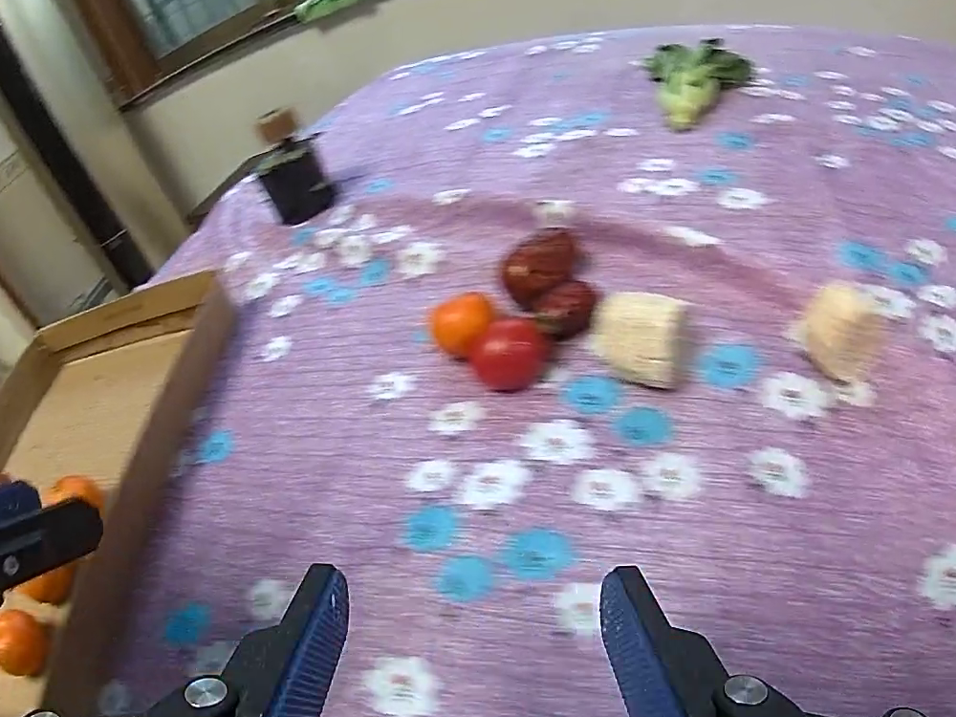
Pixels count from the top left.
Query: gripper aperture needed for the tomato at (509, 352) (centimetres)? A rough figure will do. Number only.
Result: 3
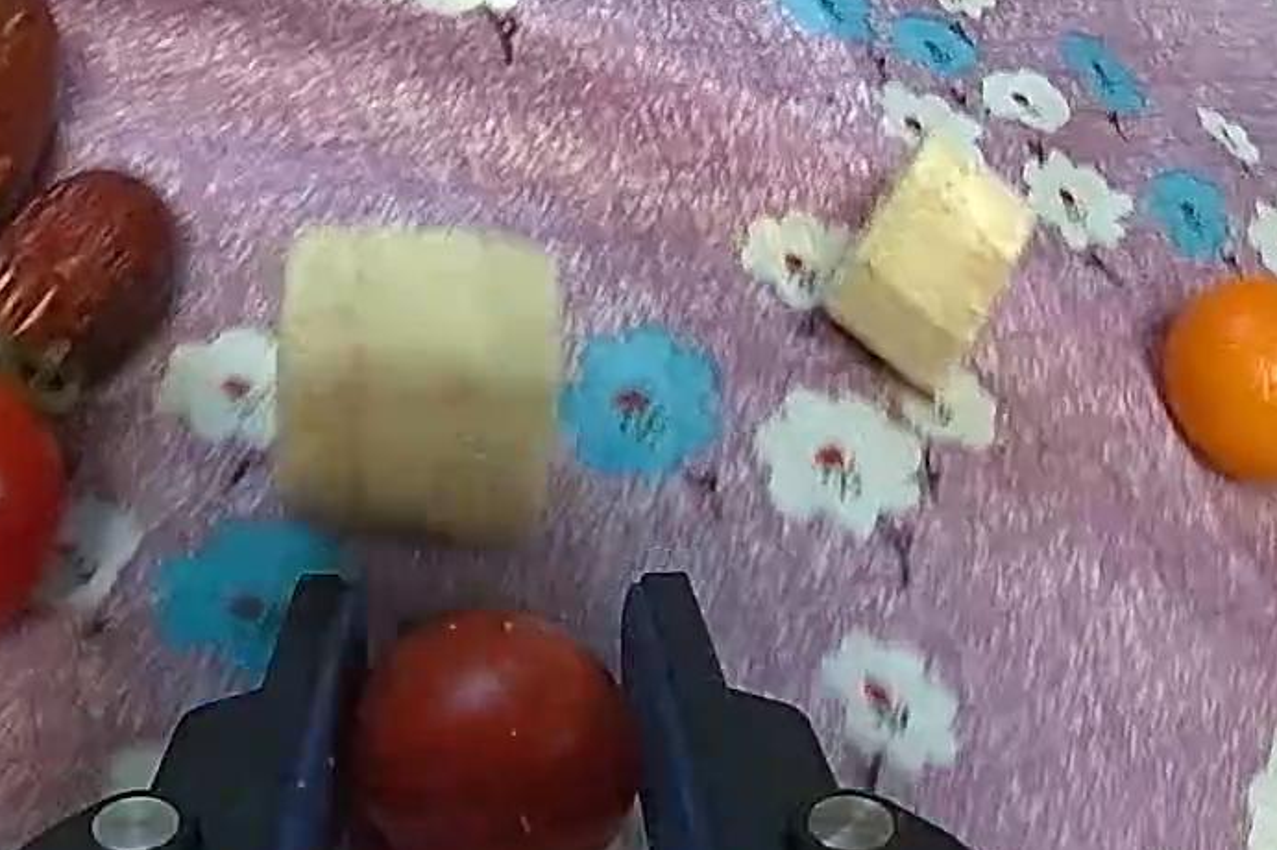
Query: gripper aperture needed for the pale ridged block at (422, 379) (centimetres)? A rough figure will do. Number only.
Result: 3
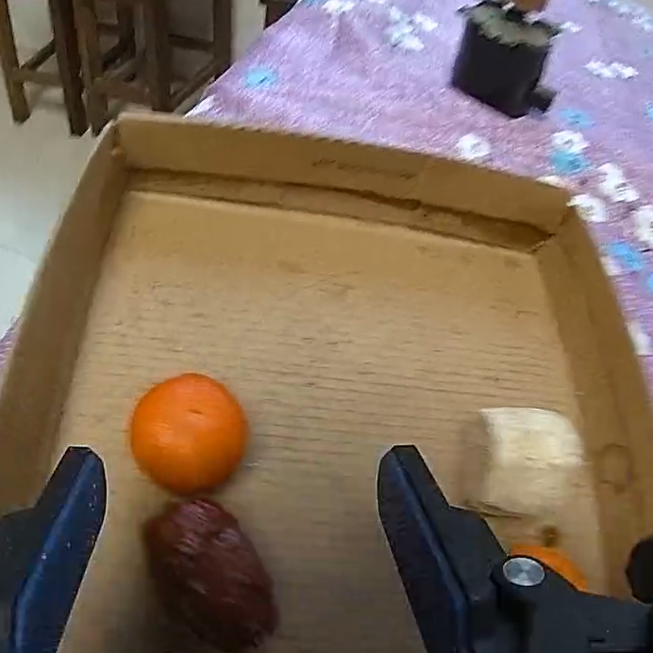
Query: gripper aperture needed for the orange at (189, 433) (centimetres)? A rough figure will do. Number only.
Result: 3
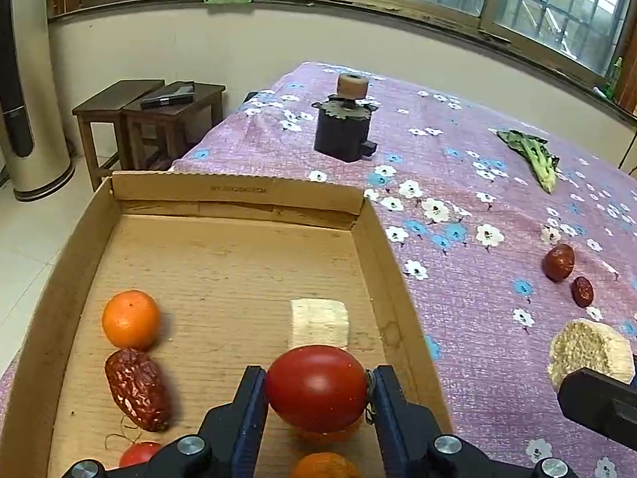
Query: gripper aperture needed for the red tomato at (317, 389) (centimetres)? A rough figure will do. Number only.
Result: 3
